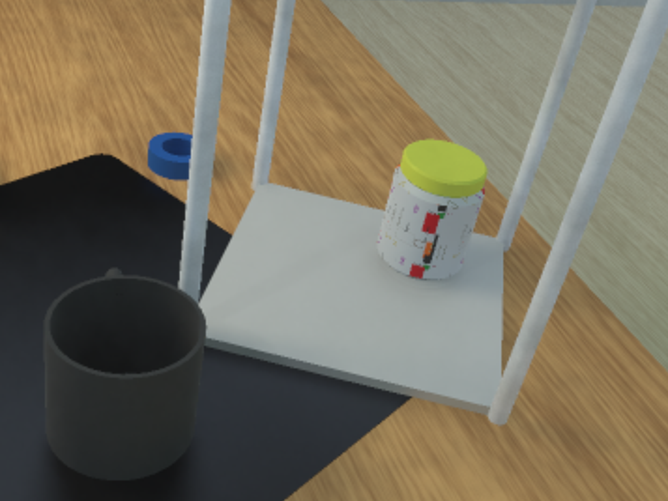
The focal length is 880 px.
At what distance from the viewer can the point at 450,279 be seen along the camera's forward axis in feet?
2.417

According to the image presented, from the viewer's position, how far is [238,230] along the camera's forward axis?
2.432 feet

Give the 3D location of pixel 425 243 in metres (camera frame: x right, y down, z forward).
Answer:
(0.073, -0.005, 0.701)

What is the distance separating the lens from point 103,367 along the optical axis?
0.583 m

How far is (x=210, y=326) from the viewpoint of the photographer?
2.092 feet

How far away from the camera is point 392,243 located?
0.719 metres

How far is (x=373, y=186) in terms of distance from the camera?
33.82 inches

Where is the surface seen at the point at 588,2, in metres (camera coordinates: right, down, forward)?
(0.194, -0.188, 0.668)

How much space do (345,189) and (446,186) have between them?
187 mm

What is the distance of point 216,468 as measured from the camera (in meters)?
0.544

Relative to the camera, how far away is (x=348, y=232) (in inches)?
30.23
